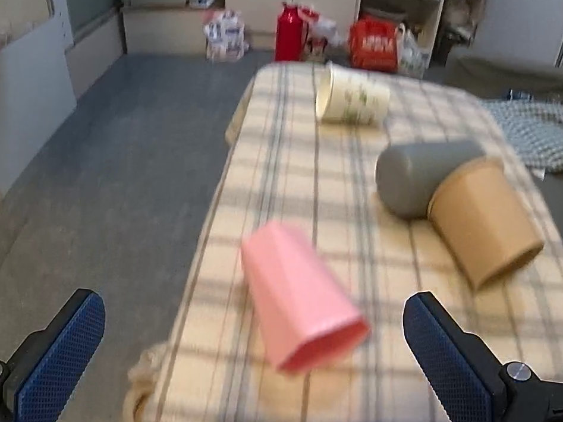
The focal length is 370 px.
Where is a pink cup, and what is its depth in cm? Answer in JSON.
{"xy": [302, 306], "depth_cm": 20.2}
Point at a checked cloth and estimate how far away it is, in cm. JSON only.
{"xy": [558, 140], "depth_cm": 73.2}
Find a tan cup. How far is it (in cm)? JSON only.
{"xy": [484, 220], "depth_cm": 24.7}
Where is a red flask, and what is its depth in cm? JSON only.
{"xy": [289, 39], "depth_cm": 154.9}
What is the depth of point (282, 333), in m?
0.20
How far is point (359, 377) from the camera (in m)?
0.22
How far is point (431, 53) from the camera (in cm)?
183.6
